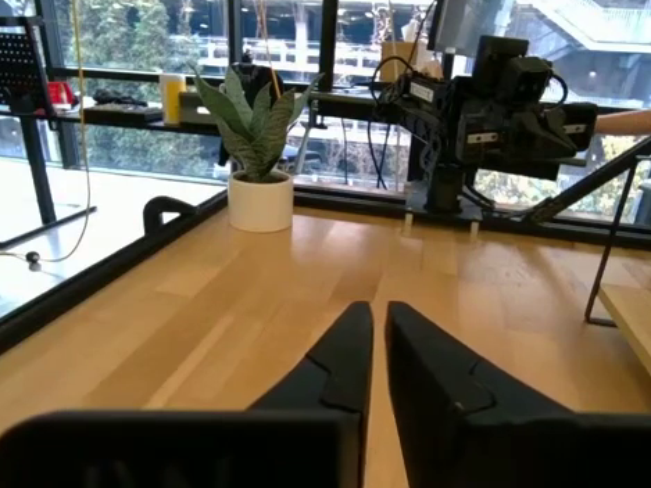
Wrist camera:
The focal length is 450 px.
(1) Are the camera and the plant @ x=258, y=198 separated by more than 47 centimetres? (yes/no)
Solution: Yes
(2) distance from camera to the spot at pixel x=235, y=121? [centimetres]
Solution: It's about 62.8 centimetres away.
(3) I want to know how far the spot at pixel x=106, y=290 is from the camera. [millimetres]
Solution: 493 millimetres from the camera.
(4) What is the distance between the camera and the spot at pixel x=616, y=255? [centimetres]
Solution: 66.5 centimetres or so.
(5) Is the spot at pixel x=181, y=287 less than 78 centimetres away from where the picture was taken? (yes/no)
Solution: Yes
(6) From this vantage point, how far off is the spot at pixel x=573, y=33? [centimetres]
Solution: Looks like 287.0 centimetres.
